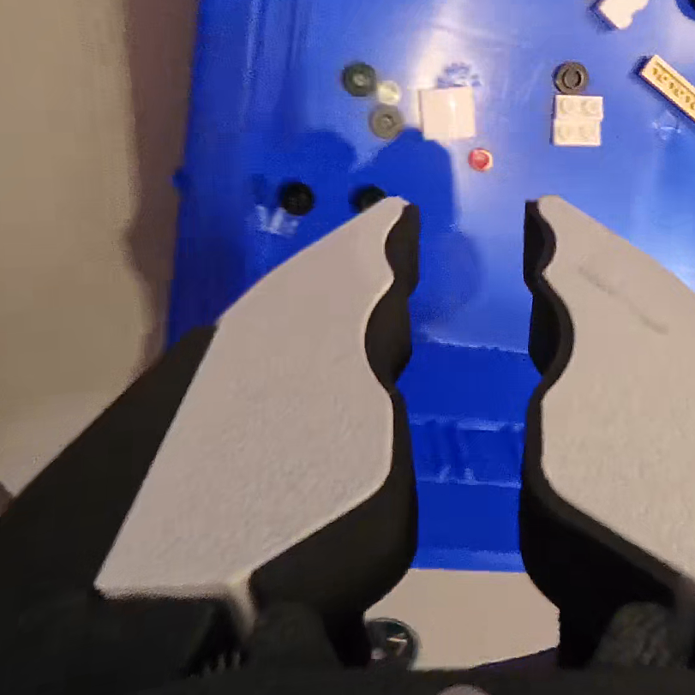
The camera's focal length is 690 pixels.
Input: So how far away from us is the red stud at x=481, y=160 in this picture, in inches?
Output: 8.8 inches
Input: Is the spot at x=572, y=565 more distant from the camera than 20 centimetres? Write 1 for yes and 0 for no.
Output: 0
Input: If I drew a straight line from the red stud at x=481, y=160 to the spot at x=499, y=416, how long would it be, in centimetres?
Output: 8.5 centimetres
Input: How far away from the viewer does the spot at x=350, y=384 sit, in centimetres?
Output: 8.7 centimetres
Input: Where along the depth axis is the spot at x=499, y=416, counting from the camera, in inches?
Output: 8.4 inches
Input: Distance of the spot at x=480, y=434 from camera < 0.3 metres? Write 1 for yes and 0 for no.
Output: 1
